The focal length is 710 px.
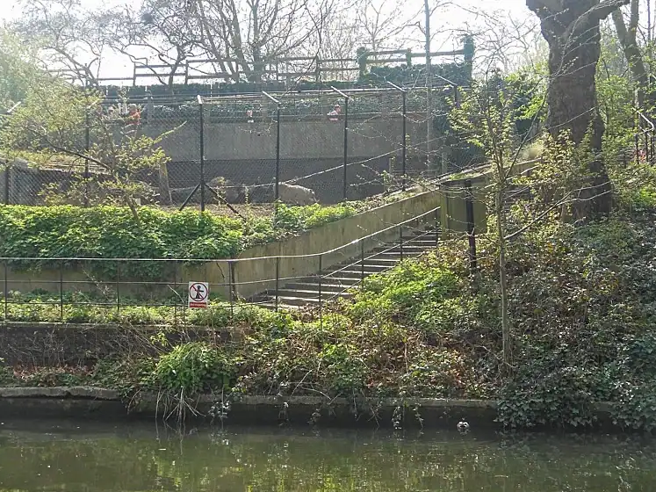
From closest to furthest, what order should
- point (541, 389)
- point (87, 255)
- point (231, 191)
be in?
point (541, 389), point (87, 255), point (231, 191)

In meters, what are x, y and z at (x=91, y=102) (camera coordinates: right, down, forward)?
(-4.73, -2.87, 14.04)

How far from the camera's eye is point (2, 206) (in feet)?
45.2

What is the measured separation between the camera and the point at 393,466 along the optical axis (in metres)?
8.09

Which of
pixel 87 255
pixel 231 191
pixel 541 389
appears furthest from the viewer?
pixel 231 191

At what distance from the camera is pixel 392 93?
64.8 feet

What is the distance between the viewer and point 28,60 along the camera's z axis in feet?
71.9

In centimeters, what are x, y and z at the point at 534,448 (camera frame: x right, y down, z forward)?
(252, 247, 868)

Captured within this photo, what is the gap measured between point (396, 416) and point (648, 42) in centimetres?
1367

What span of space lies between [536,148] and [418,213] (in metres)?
3.29

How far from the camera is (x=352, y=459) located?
842 cm

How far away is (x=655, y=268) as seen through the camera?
1125cm

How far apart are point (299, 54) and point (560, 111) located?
16388 mm

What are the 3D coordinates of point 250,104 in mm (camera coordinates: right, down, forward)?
(-2260, -4145, 20595)

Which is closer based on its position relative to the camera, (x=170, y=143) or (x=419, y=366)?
(x=419, y=366)

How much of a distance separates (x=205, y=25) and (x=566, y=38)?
16871 millimetres

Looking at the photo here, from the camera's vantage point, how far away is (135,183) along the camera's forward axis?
1388 centimetres

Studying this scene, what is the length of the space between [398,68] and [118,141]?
377 inches

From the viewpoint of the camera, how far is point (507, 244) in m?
12.0

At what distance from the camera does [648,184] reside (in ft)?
45.6

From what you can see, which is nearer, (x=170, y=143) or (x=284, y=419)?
(x=284, y=419)

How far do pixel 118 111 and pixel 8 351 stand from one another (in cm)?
619

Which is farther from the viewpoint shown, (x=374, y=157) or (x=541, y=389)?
(x=374, y=157)
